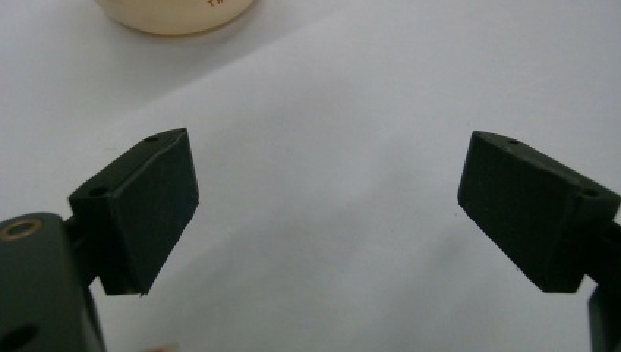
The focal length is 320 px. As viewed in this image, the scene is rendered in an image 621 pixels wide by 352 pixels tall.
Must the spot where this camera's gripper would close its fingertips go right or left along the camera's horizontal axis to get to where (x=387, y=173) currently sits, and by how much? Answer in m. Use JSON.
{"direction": "right", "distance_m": 0.029}

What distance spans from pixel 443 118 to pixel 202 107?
11.9 cm

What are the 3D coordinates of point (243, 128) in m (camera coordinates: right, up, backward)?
(-0.032, 0.023, -0.152)

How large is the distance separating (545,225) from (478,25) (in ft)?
0.538

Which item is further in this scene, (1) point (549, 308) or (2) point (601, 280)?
(1) point (549, 308)

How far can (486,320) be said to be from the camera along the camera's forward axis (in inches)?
4.48

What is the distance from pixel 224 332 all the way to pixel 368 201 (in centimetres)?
7.4

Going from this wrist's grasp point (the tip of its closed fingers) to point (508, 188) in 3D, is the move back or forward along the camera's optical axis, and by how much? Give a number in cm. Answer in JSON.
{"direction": "back", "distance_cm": 3.0}

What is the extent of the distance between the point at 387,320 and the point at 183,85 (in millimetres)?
144

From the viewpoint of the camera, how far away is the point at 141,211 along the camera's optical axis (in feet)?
0.232

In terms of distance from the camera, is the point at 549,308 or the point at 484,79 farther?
the point at 484,79

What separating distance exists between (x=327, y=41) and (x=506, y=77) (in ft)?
0.325

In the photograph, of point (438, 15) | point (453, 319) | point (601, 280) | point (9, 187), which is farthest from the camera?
point (438, 15)

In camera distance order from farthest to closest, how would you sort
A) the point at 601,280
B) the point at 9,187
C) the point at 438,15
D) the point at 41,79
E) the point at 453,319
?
the point at 438,15, the point at 41,79, the point at 9,187, the point at 453,319, the point at 601,280

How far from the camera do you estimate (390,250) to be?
0.411ft

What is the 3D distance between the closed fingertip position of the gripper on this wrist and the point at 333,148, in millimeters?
41

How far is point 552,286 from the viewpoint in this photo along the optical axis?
0.070 m

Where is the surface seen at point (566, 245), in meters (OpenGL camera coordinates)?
(0.053, -0.014, -0.066)

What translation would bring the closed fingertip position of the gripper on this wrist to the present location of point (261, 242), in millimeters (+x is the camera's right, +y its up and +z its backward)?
(-24, -31, -18)

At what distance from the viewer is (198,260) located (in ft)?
0.400

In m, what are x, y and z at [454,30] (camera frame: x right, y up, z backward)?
(0.085, 0.087, -0.187)

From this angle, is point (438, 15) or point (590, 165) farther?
point (438, 15)

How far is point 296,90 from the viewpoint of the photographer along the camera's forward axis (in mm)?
164

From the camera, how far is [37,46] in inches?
6.89

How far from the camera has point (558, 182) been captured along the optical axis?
0.066m

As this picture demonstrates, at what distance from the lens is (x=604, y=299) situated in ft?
0.200

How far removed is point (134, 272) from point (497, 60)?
7.75 inches
